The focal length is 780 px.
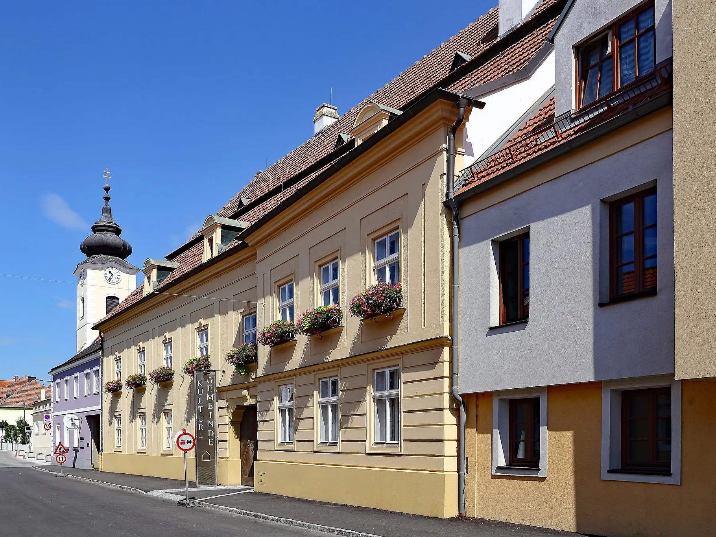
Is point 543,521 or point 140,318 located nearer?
point 543,521

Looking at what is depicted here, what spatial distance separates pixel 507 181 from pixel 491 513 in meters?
5.55

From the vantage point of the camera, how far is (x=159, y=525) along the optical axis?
48.2 ft

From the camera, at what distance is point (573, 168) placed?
11.8 meters

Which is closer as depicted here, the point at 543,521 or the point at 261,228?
the point at 543,521

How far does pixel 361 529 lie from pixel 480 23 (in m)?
14.3

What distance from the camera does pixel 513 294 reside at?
13307mm

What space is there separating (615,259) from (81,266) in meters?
54.2

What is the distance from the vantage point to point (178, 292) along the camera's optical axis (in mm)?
30433

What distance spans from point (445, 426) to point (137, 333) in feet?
78.6

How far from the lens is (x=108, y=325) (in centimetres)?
3898

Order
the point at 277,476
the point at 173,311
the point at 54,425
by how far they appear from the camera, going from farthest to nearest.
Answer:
the point at 54,425 > the point at 173,311 > the point at 277,476

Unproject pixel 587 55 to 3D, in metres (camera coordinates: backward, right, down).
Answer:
(-12.55, 3.67, -3.40)

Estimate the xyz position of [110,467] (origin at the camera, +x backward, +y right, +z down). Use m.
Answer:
(-36.30, -11.53, 9.28)

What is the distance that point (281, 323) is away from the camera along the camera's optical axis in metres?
20.3

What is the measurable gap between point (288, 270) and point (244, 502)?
6122mm

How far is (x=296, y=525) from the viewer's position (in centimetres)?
1423

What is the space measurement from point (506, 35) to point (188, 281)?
1609 cm

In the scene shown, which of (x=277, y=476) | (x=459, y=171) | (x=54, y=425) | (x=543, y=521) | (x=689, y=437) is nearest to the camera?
(x=689, y=437)

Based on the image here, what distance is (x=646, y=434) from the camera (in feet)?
34.7

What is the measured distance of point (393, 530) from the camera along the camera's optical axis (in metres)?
12.4

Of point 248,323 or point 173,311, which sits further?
point 173,311

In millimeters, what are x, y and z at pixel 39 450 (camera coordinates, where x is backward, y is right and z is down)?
(-78429, -32062, 18294)
